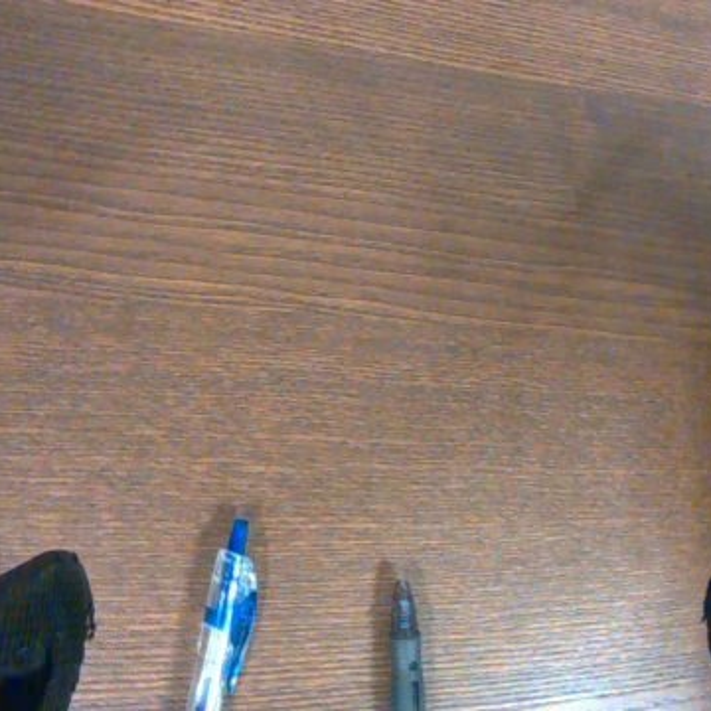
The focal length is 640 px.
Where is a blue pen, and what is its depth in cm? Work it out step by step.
Position in the image: (234, 585)
Endpoints: (204, 612), (255, 622)
Apparent size = sqrt((255 - 204)^2 + (622 - 612)^2) = 52 px
True size: about 1.6 cm
Distance from the camera = focal length * true size / apparent size = 640 * 1.6 / 52 = 19.7 cm
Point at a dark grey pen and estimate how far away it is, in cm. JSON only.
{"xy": [403, 632], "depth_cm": 21.7}
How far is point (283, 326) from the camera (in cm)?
22.7
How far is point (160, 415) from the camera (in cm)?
21.5
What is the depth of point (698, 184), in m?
0.27
